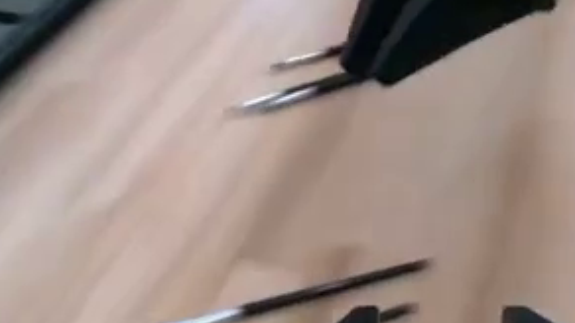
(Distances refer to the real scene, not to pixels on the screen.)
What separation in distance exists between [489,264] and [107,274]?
0.711 feet

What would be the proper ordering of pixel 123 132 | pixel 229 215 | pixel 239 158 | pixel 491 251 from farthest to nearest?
pixel 123 132 → pixel 239 158 → pixel 229 215 → pixel 491 251

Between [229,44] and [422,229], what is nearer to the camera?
[422,229]

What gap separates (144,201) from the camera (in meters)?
0.418

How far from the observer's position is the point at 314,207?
0.392 meters

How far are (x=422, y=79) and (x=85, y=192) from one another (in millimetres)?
243

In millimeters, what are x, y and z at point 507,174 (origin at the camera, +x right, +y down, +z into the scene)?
(137, 7, 385)

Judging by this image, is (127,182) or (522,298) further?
(127,182)

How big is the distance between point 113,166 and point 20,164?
2.61 inches

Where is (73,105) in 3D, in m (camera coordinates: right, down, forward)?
(-0.155, -0.040, 0.508)

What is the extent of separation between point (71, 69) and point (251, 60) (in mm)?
143

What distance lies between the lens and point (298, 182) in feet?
1.345

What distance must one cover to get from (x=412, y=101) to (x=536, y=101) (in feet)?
0.284

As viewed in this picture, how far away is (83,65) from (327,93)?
20.5cm

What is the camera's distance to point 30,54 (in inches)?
22.31

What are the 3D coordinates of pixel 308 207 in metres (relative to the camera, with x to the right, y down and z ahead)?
(0.014, 0.029, 0.392)

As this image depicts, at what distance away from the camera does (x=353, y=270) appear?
350 mm

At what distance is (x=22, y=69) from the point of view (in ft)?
1.812

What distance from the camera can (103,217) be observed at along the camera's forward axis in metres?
0.413

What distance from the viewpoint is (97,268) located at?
1.257ft

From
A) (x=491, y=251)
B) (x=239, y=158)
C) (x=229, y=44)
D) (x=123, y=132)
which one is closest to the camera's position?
(x=491, y=251)

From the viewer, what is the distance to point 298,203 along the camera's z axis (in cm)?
39.5
